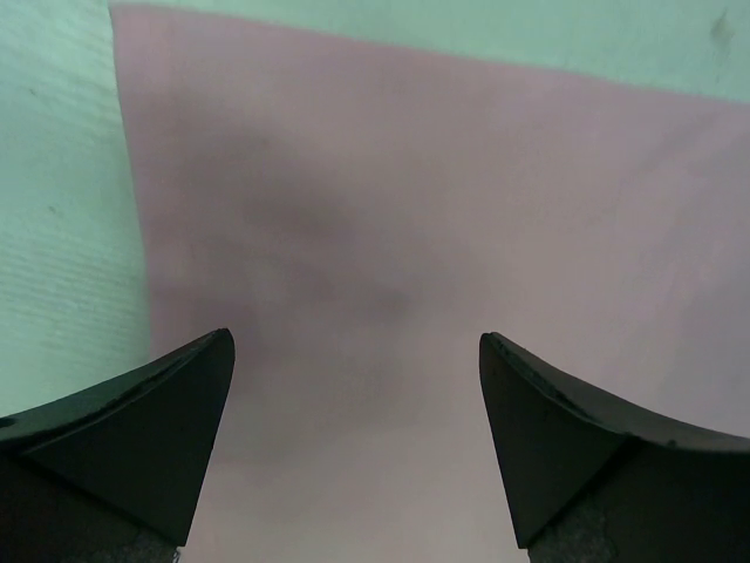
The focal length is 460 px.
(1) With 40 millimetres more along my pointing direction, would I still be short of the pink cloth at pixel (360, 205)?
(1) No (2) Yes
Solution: 2
